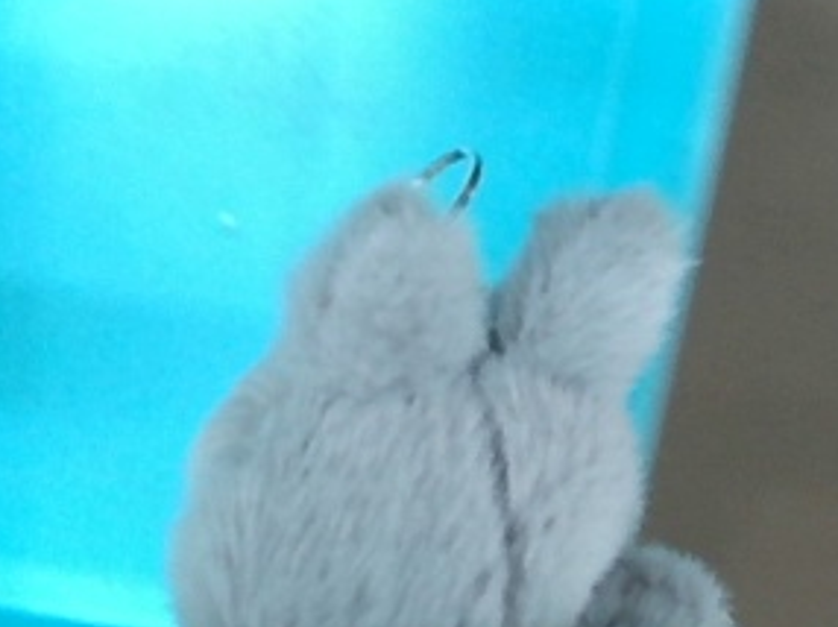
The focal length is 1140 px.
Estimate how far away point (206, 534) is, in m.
0.121
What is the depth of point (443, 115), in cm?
34.3
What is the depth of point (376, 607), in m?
0.117
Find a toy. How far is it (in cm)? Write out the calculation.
Pixel: (432, 481)
Endpoints: (171, 588), (636, 529)
Apparent size = sqrt((636 - 171)**2 + (588 - 529)**2) = 469 px
Real size ~ 5.1 cm
Depth = focal length * real size / apparent size = 1140 * 5.1 / 469 = 12.4 cm
